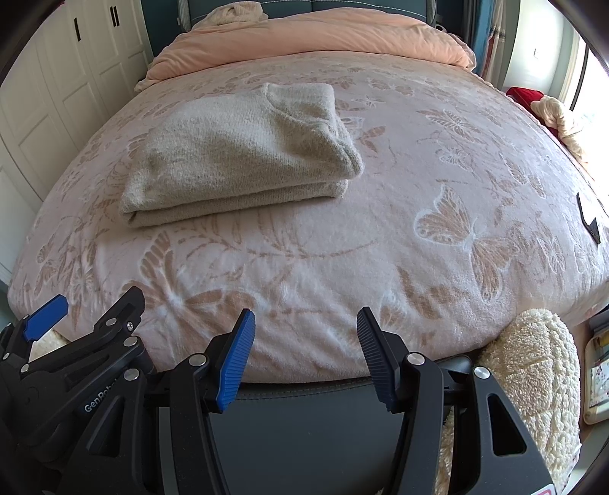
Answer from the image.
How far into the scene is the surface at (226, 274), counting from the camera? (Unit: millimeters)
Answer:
approx. 188 millimeters
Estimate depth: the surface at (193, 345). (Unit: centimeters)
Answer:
approx. 16.9 centimeters
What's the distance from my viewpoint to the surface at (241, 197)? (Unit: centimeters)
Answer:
approx. 21.0 centimeters
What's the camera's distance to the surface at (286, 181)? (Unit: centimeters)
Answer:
approx. 19.2 centimeters
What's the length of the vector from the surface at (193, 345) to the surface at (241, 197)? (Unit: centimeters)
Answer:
approx. 13.8 centimeters
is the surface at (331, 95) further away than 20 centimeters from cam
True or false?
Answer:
true
